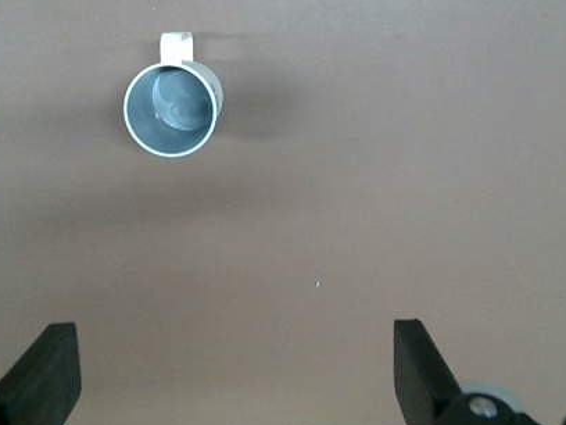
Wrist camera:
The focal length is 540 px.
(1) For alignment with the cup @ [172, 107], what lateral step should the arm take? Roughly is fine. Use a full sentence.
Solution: Seen from the wrist camera, the cup @ [172, 107] is offset from the fingertips by 9 cm to the left.
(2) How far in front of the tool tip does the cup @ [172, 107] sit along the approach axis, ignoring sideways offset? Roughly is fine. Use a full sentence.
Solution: The remaining forward travel before the fingers are even with the cup @ [172, 107] is 41 cm.
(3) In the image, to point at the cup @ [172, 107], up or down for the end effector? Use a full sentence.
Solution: To point right at the cup @ [172, 107], the image-frame shift for the gripper is up.
